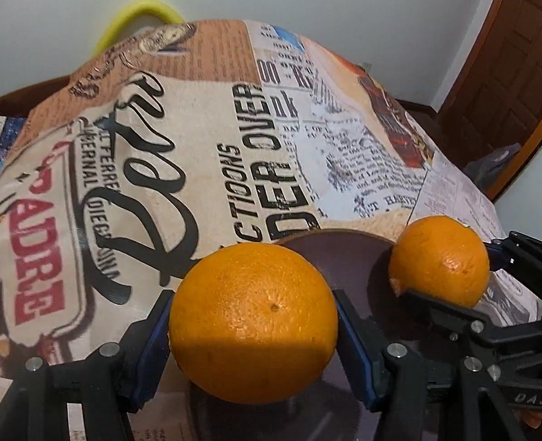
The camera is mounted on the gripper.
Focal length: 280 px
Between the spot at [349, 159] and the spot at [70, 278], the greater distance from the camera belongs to the spot at [349, 159].
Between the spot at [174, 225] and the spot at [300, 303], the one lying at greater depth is the spot at [174, 225].
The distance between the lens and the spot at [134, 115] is 9.2 in.
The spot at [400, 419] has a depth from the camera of 1.8 in.
